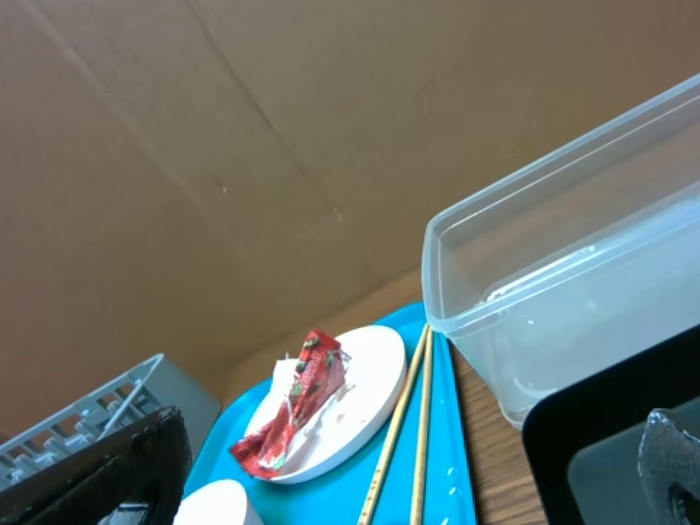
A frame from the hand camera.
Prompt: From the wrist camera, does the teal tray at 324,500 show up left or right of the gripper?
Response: Left

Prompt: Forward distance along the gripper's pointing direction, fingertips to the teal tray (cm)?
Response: Roughly 18.2 centimetres

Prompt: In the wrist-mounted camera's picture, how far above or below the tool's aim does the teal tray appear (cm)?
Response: Down by 25.0 centimetres

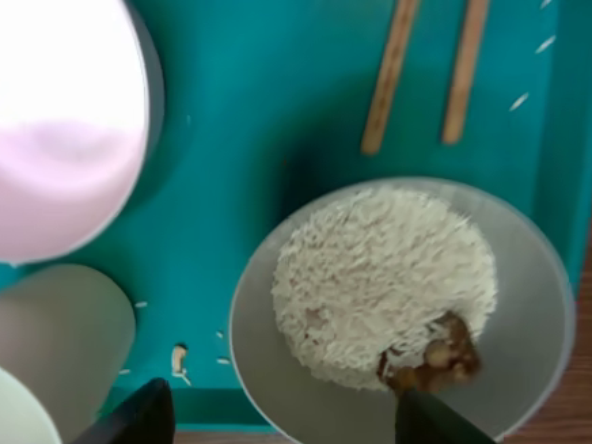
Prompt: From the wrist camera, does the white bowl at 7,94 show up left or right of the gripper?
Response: Left

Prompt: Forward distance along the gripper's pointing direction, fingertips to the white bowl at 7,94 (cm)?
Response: Roughly 11.7 centimetres

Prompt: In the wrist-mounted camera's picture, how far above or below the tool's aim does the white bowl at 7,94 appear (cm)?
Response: Up by 5.2 centimetres

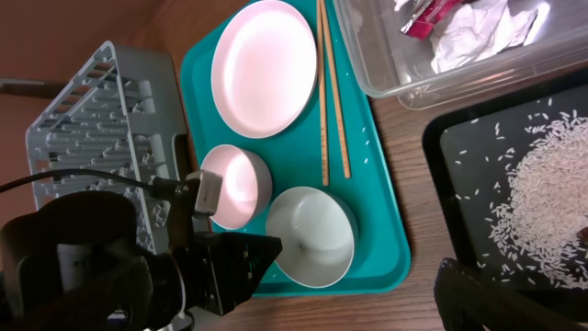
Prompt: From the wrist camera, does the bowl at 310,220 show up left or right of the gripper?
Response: Right

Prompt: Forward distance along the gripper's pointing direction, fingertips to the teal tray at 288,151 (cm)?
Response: Roughly 31.2 centimetres

